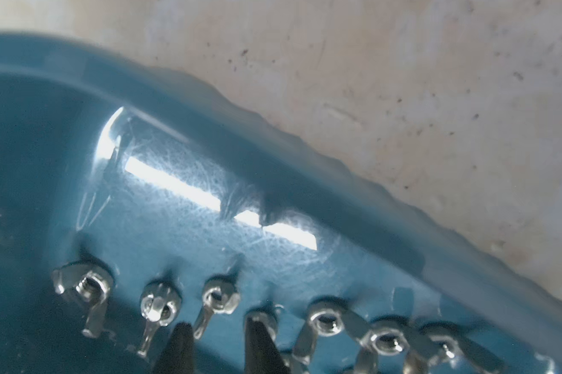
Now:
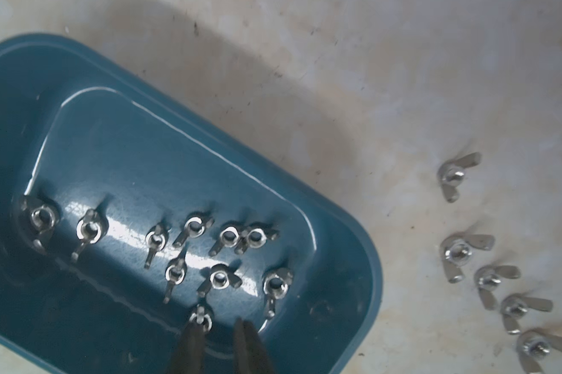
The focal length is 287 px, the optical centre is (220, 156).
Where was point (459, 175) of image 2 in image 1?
out of view
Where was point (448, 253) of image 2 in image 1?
out of view
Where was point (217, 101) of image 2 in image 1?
[396, 115]
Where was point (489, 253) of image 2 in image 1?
out of view
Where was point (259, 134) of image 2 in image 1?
[481, 182]
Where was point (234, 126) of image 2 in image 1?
[426, 165]
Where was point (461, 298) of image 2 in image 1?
out of view
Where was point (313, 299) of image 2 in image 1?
out of view
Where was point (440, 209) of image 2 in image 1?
out of view
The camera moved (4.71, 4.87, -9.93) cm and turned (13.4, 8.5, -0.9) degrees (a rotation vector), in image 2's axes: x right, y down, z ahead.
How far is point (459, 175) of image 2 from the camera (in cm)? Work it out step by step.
In image 1: out of view, so can't triangulate
Depth by eye ≈ 20.3 cm
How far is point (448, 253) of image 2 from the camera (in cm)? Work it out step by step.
In image 1: out of view, so can't triangulate
Depth by eye ≈ 21.1 cm
